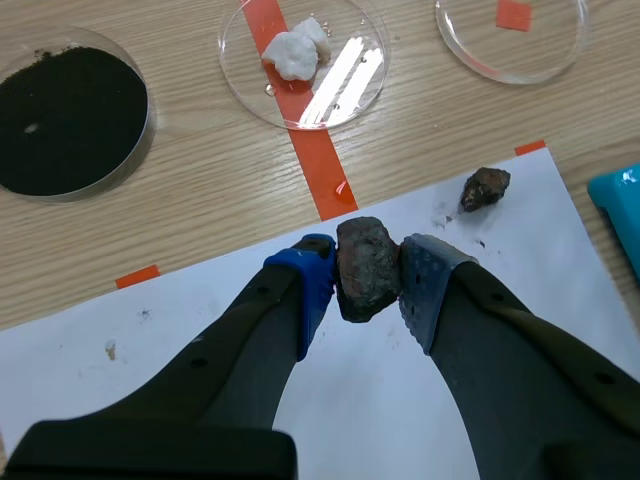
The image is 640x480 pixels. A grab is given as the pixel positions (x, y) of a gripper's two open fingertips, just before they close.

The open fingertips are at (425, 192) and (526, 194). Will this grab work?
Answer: Yes

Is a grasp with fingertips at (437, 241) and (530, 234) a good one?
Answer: No

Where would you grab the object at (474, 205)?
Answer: [[453, 160], [501, 224]]

